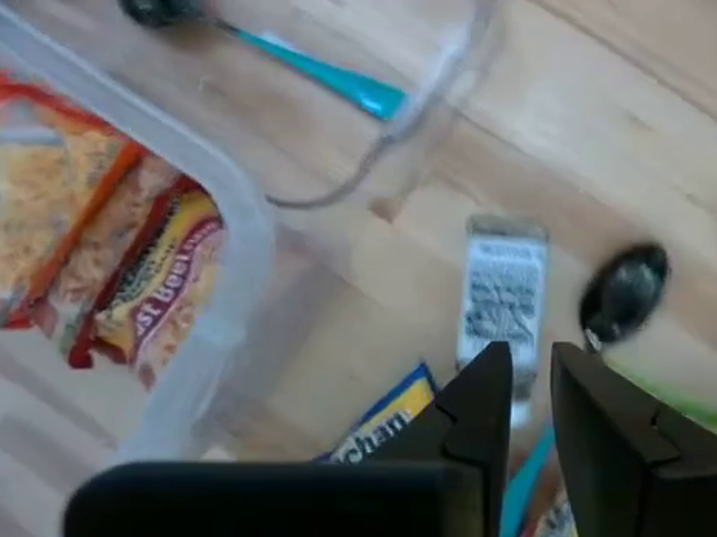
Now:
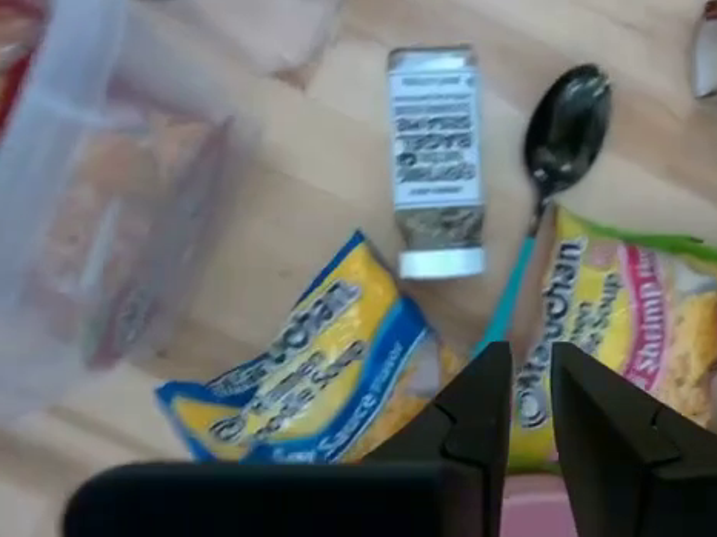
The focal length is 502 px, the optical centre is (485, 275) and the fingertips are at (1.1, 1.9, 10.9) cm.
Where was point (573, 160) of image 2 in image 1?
[621, 326]
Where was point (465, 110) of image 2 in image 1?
[531, 283]
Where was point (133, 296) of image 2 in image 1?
[224, 399]
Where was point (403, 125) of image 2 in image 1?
[476, 285]
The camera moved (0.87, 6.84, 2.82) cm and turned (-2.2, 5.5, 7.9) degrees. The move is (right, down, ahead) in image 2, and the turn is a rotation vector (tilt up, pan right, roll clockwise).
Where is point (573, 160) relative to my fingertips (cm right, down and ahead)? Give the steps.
Same point in image 1: (621, 326)
Lens distortion: small
With the camera's turn undone = (621, 326) rotated by (2.2, -5.5, -7.9) degrees = (575, 290)
Shift in y = 290 - 160 = 130 px
Pixels from centre = 290 - 275 = 15 px
Depth = (focal length * move down - pixels from centre * move ahead) / shift = (502 * 6.84 - 15 * 2.82) / 130 = (3433.68 - 42.3) / 130 = 3391.38 / 130 = 26.1 cm
Right of the camera = (x - centre x) * depth / focal length = (573 - 485) * 26.1 / 502 = 4.6 cm
Down from the camera = (y - centre y) * depth / focal length = (160 - 275) * 26.1 / 502 = -6.0 cm
Offset = (right, down, depth) - fingertips = (4.6, -6.0, 26.1) - (1.1, 1.9, 10.9) = (3.5, -7.9, 15.2) cm
Between the fingers? no
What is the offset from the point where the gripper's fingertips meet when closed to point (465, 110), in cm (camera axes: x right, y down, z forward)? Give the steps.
Same point in image 1: (531, 283)
Lens distortion: small
With the camera's turn undone = (531, 283) rotated by (2.2, -5.5, -7.9) degrees = (482, 261)
Shift in y = 261 - 110 = 151 px
Pixels from centre = 261 - 275 = -14 px
Depth = (focal length * move down - pixels from centre * move ahead) / shift = (502 * 6.84 - (-14) * 2.82) / 151 = (3433.68 - (-39.48)) / 151 = 3473.16 / 151 = 23.0 cm
Right of the camera = (x - centre x) * depth / focal length = (465 - 485) * 23.0 / 502 = -0.9 cm
Down from the camera = (y - centre y) * depth / focal length = (110 - 275) * 23.0 / 502 = -7.6 cm
Offset = (right, down, depth) - fingertips = (-0.9, -7.6, 23.0) - (1.1, 1.9, 10.9) = (-2.0, -9.5, 12.1) cm
Between the fingers? no
